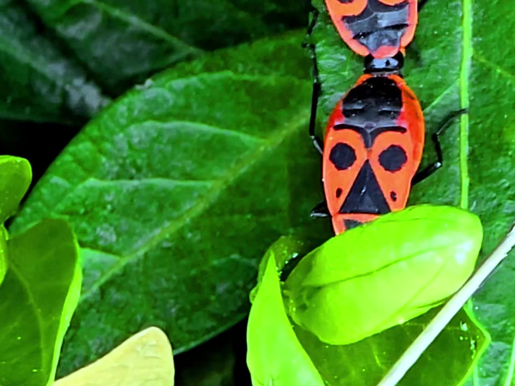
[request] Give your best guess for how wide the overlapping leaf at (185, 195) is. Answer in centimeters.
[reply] 1.2 centimeters
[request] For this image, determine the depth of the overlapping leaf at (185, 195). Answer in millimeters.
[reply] 65 millimeters
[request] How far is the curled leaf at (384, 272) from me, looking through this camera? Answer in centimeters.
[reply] 4.7 centimeters
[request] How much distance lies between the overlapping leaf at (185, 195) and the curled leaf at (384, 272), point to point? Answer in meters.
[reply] 0.020 meters
